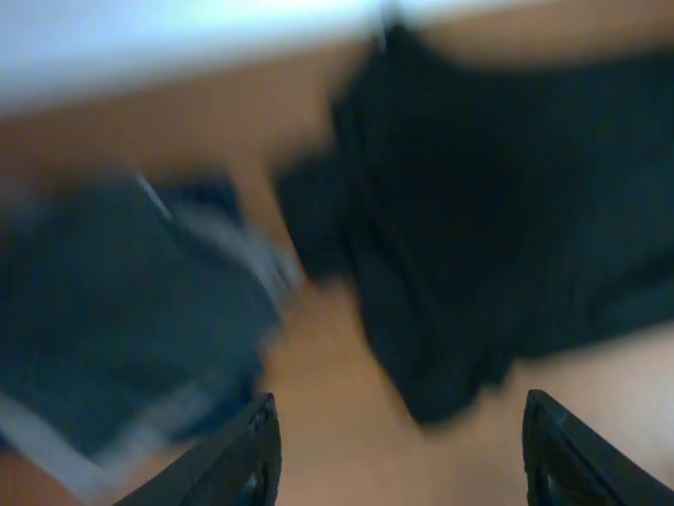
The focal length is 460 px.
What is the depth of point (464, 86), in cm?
62.0
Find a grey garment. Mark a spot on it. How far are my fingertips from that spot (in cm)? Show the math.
Where the fingertips would meet: pixel (400, 415), depth ≈ 9.5 cm
Grey garment: pixel (117, 311), depth ≈ 39.2 cm
Forward = object depth - fingertip depth = 39.2 - 9.5 = 29.7 cm
Right of the fingertips ≈ -24.8 cm
Down from the fingertips ≈ 1.6 cm
Total distance = sqrt(forward^2 + right^2 + down^2) = sqrt(29.7^2 + (-24.8)^2 + 1.6^2) = 38.7 cm
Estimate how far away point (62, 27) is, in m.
0.55
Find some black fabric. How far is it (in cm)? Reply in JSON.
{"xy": [538, 204], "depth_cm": 56.5}
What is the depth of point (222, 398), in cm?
47.1
